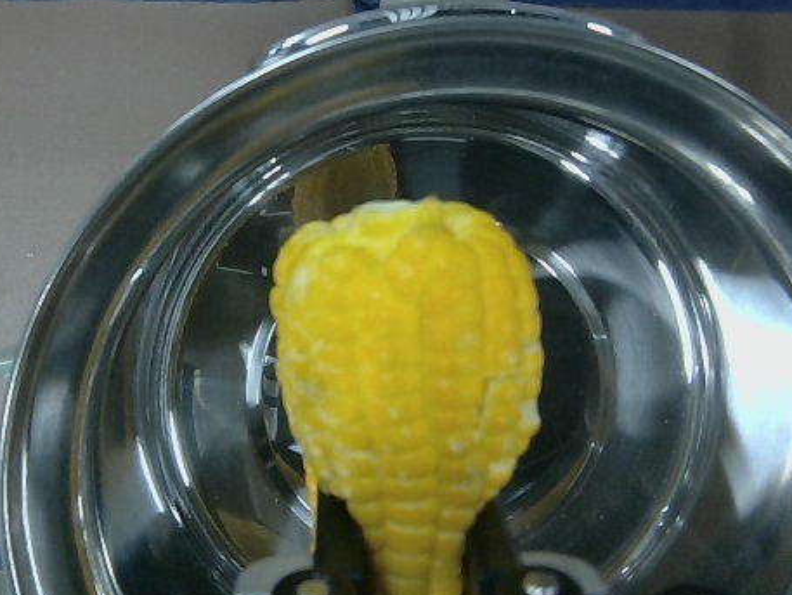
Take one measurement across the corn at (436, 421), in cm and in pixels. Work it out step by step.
True size ~ 4.7 cm
Opposite edges: (295, 436), (536, 411)
Apparent size = sqrt((536 - 295)**2 + (436 - 411)**2) = 242 px
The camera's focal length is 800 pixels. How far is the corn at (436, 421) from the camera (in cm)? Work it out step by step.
Distance from the camera = focal length * true size / apparent size = 800 * 4.7 / 242 = 15.5 cm
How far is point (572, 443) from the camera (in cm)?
28.4
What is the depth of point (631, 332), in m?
0.272
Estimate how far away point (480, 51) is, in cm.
19.6
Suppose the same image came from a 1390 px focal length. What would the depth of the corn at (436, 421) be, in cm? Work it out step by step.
Distance from the camera = focal length * true size / apparent size = 1390 * 4.7 / 242 = 27.0 cm
